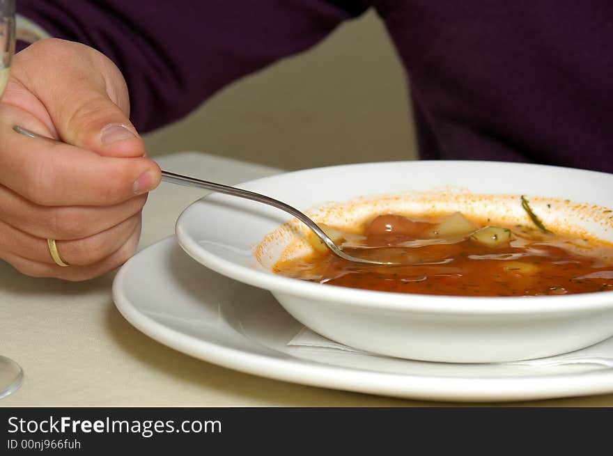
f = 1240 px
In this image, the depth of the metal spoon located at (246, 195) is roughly 50.3cm.
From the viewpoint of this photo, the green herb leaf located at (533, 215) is 55.9cm away.
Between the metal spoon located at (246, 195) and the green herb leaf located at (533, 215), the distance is 13.9cm.
